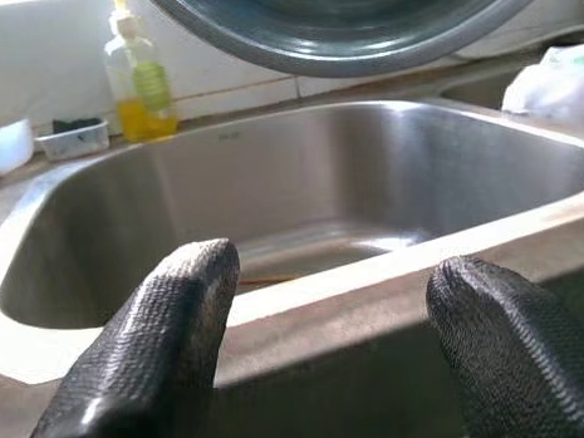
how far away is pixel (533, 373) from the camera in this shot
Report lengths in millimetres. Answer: 66
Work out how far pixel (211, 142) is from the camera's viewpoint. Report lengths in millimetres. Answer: 668
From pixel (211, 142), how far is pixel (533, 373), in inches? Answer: 24.8
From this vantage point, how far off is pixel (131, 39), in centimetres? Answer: 60.4
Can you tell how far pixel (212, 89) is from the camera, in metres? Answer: 0.707
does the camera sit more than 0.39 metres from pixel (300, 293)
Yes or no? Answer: no
